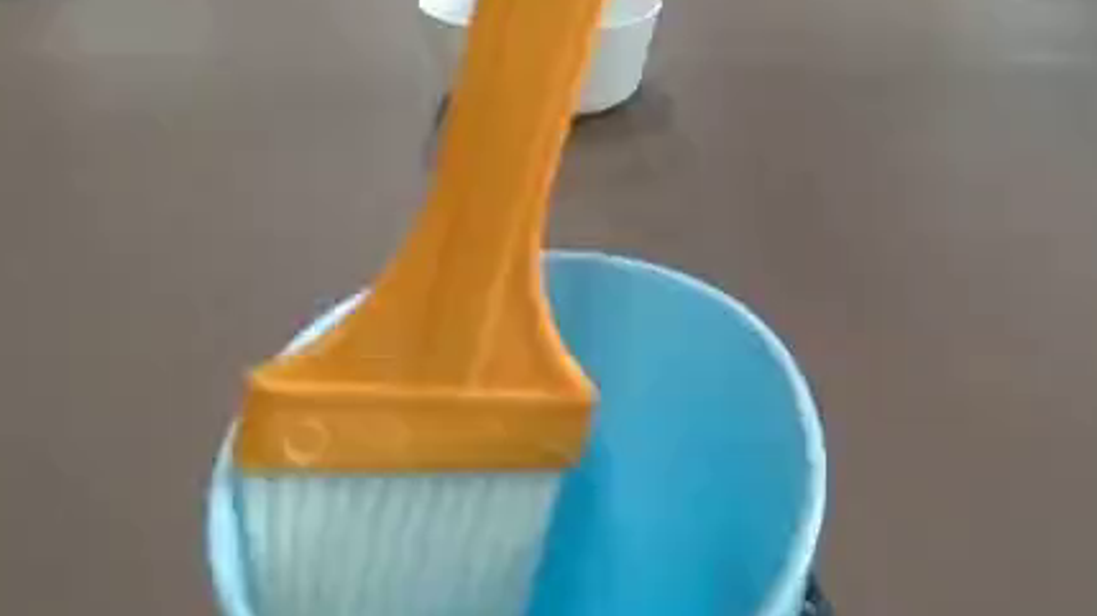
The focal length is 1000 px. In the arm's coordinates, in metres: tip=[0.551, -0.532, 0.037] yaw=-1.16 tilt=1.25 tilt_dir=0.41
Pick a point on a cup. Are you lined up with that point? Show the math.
Cup: at (666, 502)
Spot straight below the gripper: (552, 568)
Gap right in the picture ~ 0.017 m
Gap up in the picture ~ -0.005 m (as if seen from straight overhead; perspective puts the point's pixel above the landing spot)
Picture right, in the arm's axes = (cos(yaw), sin(yaw)) = (cos(-1.16), sin(-1.16)) = (0.399, -0.917)
Picture up, in the arm's axes = (-sin(yaw), cos(yaw)) = (0.917, 0.399)
Move = gap right * picture right + gap up * picture up = 0.017 * (0.399, -0.917) + (-0.005) * (0.917, 0.399) = (0.002, -0.018) m
Target = tip + move = (0.551, -0.532) + (0.002, -0.018) = (0.553, -0.550) m
Distance to move = sqrt(0.002**2 + (-0.018)**2) = 0.018 m
Lined up (within 0.02 m)? 0.018 < 0.02, so yes
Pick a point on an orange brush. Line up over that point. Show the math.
Orange brush: at (525, 77)
Spot straight below the gripper: (552, 568)
Gap right in the picture ~ 0.001 m
Gap up in the picture ~ -0.021 m (as if seen from straight overhead; perspective puts the point's pixel above the landing spot)
Picture right, in the arm's axes = (cos(yaw), sin(yaw)) = (cos(-1.16), sin(-1.16)) = (0.399, -0.917)
Picture up, in the arm's axes = (-sin(yaw), cos(yaw)) = (0.917, 0.399)
Move = gap right * picture right + gap up * picture up = 0.001 * (0.399, -0.917) + (-0.021) * (0.917, 0.399) = (-0.019, -0.009) m
Target = tip + move = (0.551, -0.532) + (-0.019, -0.009) = (0.532, -0.541) m
Distance to move = sqrt((-0.019)**2 + (-0.009)**2) = 0.021 m
Lined up before the move (within 0.02 m)? 0.021 >= 0.02, so no
